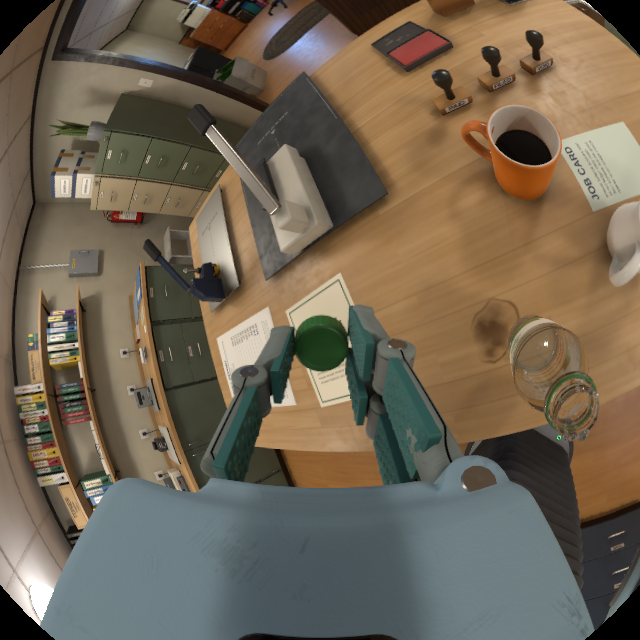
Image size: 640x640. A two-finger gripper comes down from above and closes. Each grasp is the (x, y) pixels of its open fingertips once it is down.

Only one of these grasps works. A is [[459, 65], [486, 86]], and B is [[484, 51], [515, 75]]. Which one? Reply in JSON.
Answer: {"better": "B", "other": "misses"}

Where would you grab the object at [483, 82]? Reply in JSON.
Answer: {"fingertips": [[478, 66], [508, 61]]}

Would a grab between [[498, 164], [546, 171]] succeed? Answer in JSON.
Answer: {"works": false, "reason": "too_narrow"}

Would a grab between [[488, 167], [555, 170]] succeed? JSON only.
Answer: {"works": true}

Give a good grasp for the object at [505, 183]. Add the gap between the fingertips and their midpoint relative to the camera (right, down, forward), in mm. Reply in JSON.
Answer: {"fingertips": [[488, 159], [556, 178]], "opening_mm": 90, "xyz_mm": [239, -180, 186]}

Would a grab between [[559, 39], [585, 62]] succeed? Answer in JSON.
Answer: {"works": false, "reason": "misses"}

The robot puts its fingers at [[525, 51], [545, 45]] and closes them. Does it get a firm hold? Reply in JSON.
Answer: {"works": true}

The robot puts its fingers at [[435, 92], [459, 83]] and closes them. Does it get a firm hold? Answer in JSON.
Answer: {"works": true}

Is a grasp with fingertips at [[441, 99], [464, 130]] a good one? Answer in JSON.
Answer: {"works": false, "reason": "misses"}

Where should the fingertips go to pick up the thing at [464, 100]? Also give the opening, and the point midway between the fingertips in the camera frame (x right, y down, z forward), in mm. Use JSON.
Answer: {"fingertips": [[429, 91], [464, 83]], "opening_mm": 53, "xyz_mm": [171, -314, 201]}

